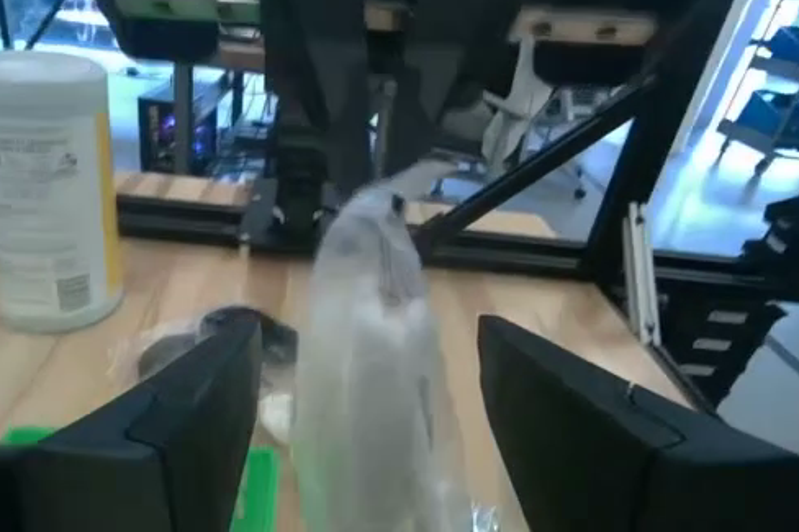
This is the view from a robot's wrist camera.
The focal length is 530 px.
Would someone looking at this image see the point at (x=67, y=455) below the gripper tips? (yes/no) yes
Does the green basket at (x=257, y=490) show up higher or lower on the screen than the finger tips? lower
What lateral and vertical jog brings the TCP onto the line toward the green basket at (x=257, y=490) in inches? left: 2.0 inches and down: 6.9 inches
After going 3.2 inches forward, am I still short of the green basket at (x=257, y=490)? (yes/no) yes
